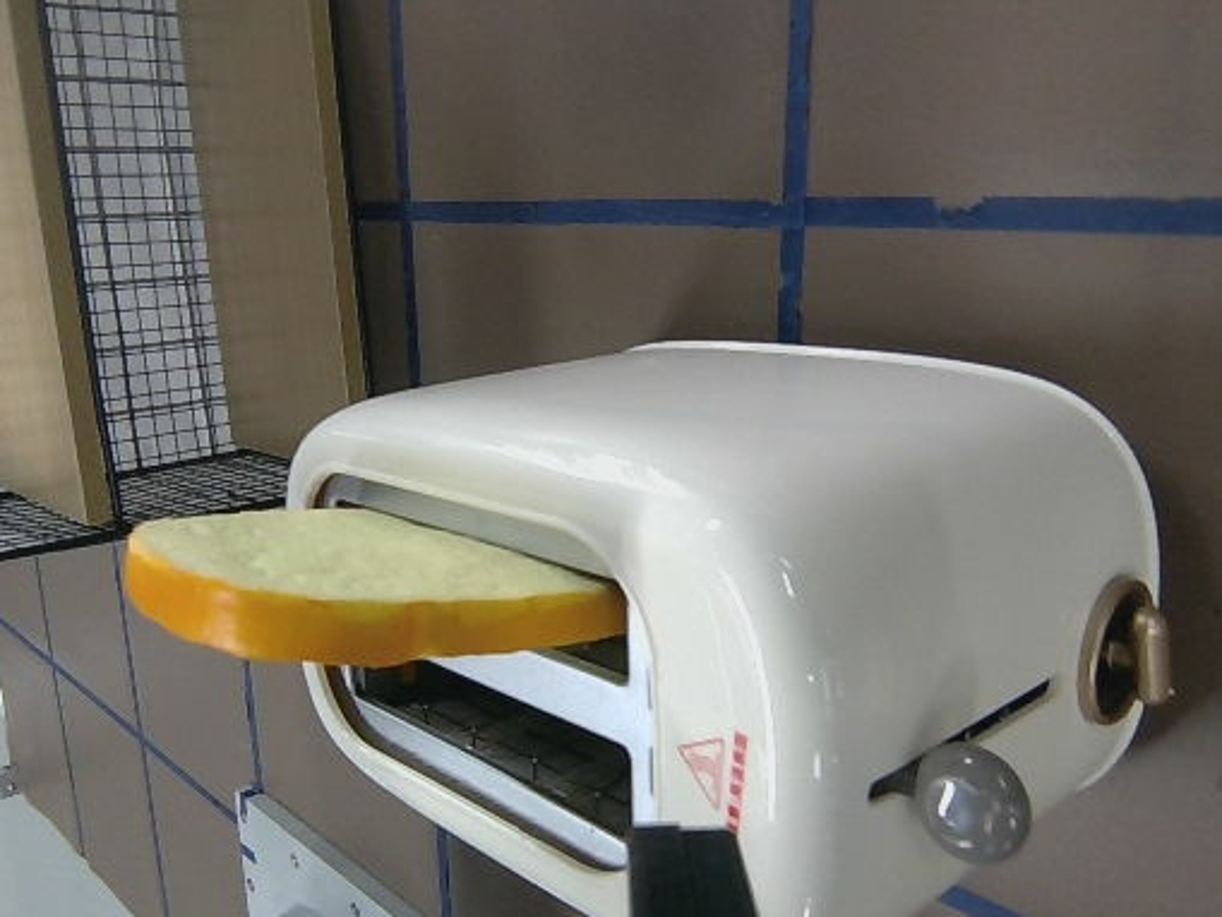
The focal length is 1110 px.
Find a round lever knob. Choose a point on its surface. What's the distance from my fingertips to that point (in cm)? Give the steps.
Where the fingertips would meet: pixel (684, 904), depth ≈ 16.0 cm
Round lever knob: pixel (971, 795), depth ≈ 21.9 cm
Forward = object depth - fingertip depth = 21.9 - 16.0 = 5.9 cm
Right of the fingertips ≈ 6.1 cm
Down from the fingertips ≈ 0.1 cm
Total distance = √(forward² + right² + down²) = √(5.9² + 6.1² + 0.1²) = 8.5 cm
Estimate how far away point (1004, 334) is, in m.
0.345
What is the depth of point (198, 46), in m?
0.649
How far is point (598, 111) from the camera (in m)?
0.451
